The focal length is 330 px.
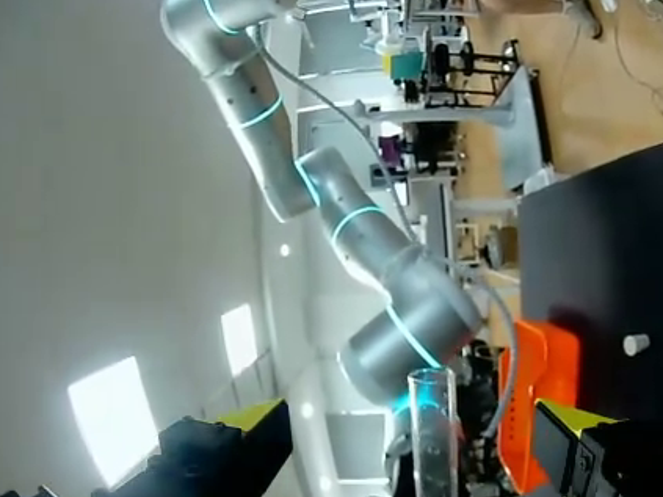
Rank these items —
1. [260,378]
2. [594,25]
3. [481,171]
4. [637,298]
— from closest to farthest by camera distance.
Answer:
[637,298]
[594,25]
[481,171]
[260,378]

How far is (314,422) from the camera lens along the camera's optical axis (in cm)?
472.3

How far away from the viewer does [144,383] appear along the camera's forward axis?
5.850 ft

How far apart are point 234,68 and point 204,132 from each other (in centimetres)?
278.4

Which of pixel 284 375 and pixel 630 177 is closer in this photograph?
pixel 630 177

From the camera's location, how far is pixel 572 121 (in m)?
1.382

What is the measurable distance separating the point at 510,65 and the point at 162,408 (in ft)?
11.551

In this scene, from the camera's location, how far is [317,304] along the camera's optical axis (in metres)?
5.374

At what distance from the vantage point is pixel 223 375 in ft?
9.119

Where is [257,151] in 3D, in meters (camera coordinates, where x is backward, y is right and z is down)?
(-0.543, -0.130, -0.164)

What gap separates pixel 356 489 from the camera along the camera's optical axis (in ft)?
16.203

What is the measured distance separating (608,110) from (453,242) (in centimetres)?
107.3

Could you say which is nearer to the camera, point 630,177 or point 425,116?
point 630,177

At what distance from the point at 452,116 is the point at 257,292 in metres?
2.815

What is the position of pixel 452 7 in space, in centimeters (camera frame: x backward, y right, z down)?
(-320.9, 127.2, -312.3)

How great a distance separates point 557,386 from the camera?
1.206ft

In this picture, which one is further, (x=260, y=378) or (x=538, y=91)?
(x=260, y=378)

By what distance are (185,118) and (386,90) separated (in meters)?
3.780

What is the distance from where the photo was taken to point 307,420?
4.464 metres

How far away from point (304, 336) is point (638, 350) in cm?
507.9

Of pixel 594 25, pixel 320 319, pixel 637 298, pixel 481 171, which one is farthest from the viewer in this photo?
pixel 320 319

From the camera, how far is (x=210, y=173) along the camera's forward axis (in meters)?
2.979

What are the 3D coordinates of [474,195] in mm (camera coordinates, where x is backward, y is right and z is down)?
(-3655, 1655, -661)
